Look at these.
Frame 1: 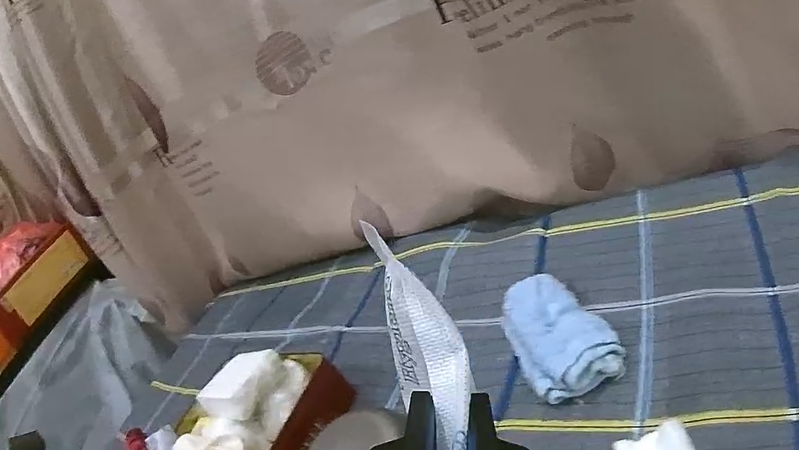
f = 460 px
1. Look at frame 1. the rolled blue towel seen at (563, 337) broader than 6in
no
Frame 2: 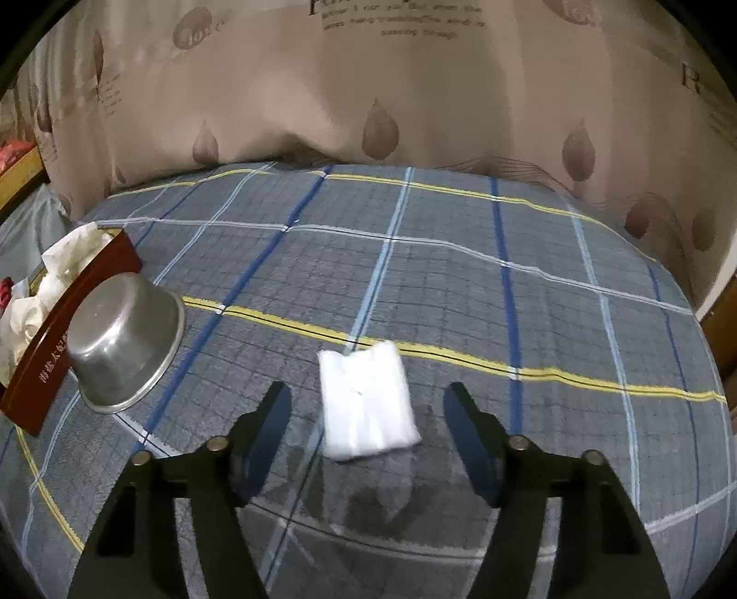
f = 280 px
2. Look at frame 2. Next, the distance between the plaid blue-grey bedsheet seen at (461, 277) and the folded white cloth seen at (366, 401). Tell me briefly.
Roughly 5.1in.
